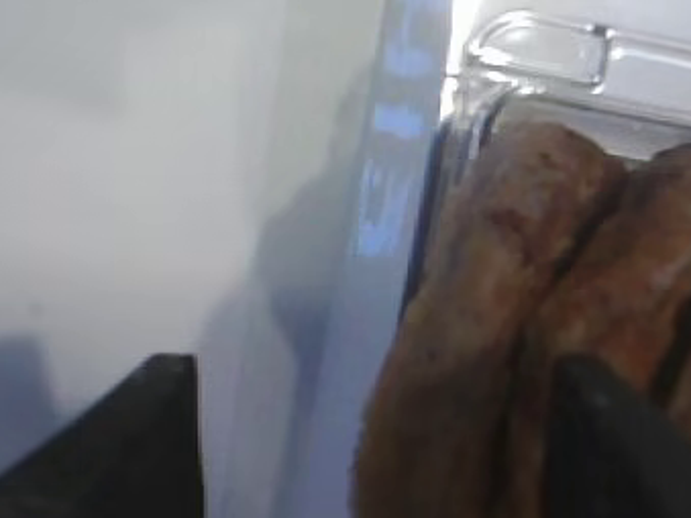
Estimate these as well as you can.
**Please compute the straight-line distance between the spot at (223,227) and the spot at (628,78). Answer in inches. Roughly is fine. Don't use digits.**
Three inches.

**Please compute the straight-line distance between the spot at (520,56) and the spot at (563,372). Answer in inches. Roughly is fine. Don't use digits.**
Two inches.

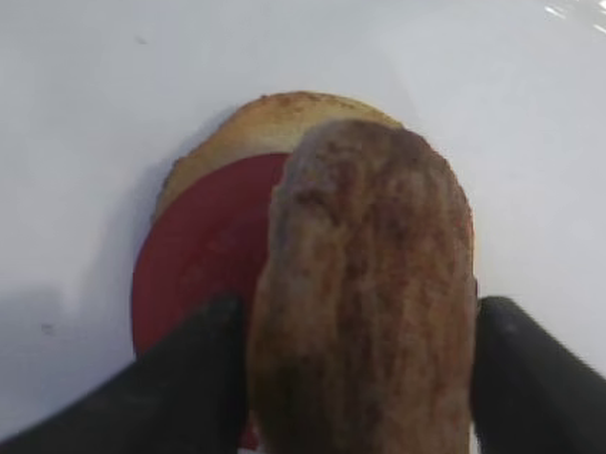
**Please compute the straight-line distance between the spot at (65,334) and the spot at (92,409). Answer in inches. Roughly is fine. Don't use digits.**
Five inches.

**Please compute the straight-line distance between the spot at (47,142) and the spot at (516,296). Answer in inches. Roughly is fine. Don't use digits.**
Six inches.

